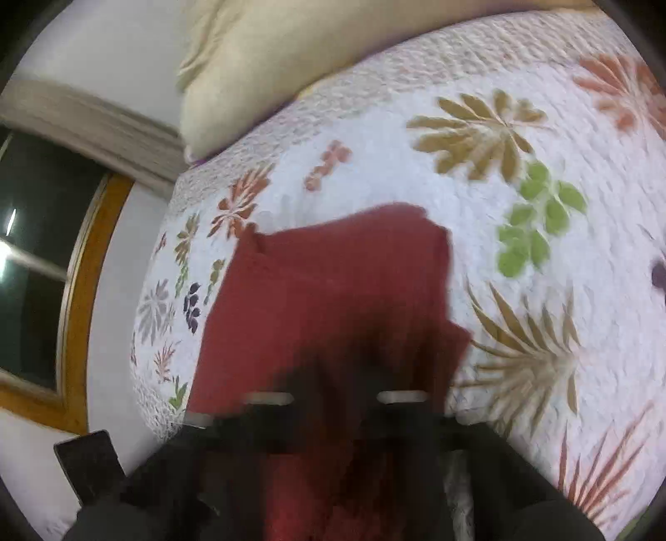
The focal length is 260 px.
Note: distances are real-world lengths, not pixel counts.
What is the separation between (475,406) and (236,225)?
1.371ft

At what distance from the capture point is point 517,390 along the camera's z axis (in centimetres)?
11.4

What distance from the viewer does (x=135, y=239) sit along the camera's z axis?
1038 millimetres

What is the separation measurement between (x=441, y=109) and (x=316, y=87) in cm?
33.5

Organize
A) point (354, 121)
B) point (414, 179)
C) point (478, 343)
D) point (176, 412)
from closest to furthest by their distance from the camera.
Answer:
point (478, 343)
point (414, 179)
point (354, 121)
point (176, 412)

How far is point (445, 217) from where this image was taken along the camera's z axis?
184 millimetres

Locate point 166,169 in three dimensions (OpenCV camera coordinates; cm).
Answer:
(-88.3, -60.4, 102.9)

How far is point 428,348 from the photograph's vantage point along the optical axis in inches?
5.91

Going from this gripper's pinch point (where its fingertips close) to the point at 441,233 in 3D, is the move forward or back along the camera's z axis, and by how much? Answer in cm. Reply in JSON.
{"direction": "forward", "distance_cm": 4.8}

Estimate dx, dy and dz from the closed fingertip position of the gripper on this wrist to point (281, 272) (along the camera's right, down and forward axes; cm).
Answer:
(-4.9, -4.7, 9.7)

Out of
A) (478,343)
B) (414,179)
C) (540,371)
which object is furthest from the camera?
(414,179)

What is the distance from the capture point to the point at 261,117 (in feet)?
1.706

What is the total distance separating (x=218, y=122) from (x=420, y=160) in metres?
0.579

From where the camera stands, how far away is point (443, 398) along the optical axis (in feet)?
0.457

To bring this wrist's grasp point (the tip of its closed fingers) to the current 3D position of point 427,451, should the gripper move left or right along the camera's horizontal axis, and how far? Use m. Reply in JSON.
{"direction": "right", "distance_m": 0.025}

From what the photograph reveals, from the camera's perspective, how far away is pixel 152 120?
2.962 feet

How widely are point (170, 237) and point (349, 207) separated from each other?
0.605 metres

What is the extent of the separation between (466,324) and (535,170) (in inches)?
5.43

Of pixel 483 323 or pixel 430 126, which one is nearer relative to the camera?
pixel 483 323

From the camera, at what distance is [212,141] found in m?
0.582

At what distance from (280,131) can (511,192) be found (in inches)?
17.54

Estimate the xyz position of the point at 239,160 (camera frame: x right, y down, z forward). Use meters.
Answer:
(-0.224, -0.293, 0.520)

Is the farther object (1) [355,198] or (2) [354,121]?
(2) [354,121]

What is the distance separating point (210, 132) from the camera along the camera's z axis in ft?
1.798

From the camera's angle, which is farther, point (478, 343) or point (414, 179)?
point (414, 179)

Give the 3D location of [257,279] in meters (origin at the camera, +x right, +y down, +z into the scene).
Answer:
(-0.075, -0.005, 0.241)

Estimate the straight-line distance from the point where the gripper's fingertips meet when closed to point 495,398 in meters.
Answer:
0.103
